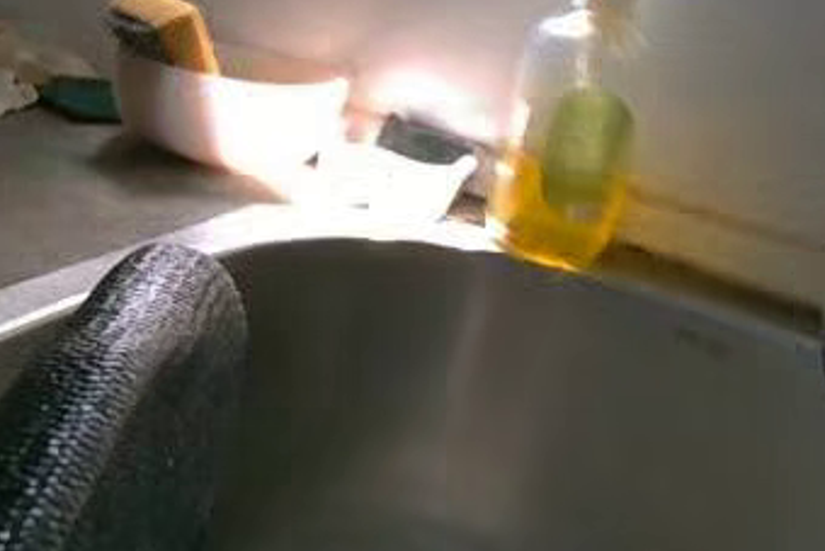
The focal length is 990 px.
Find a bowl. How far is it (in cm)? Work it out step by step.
Position in the image: (260, 117)
Endpoints: (115, 81), (340, 131)
Apparent size = sqrt((340 - 115)^2 + (131 - 81)^2) = 230 px
Physical size ≈ 12.4 cm
Distance = focal length * physical size / apparent size = 990 * 12.4 / 230 = 53.4 cm
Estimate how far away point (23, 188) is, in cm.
45.0
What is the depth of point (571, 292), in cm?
50.4
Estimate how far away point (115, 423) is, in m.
0.068
